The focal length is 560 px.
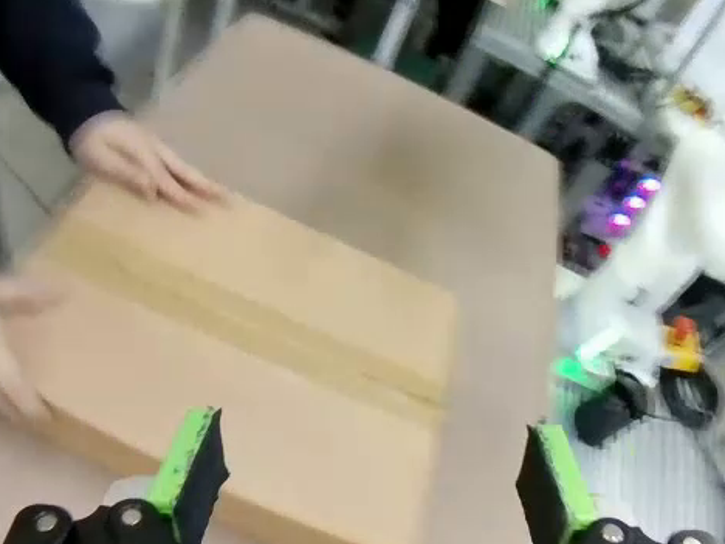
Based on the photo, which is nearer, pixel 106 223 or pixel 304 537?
pixel 304 537

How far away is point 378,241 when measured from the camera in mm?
674

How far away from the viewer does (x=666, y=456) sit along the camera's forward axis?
0.800 metres

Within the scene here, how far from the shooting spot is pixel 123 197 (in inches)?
18.24

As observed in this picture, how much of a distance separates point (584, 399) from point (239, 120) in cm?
63.9

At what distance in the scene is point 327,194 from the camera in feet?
2.277

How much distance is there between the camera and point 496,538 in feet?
1.611

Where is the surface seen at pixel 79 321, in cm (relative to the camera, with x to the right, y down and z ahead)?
(-21.1, 3.6, 38.3)

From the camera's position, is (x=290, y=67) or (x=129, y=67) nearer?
(x=290, y=67)

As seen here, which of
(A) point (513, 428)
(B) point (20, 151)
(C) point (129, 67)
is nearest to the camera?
(A) point (513, 428)

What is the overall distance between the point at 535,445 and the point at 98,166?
45.3cm

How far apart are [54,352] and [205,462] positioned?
30.4 centimetres

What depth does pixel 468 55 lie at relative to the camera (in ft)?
5.393

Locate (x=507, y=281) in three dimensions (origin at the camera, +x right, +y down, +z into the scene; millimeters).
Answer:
(186, 11, 707)

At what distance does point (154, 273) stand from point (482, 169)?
22.01 inches

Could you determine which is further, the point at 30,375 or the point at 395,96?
the point at 395,96

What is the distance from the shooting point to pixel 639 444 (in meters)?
0.798

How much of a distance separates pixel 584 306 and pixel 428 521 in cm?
48.0

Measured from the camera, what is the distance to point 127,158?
0.462 m

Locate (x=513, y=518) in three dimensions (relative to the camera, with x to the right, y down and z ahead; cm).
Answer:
(15.3, 24.4, 51.0)

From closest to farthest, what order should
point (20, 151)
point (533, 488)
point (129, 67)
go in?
1. point (533, 488)
2. point (20, 151)
3. point (129, 67)

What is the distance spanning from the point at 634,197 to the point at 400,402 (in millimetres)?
2067

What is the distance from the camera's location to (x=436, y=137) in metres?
0.847
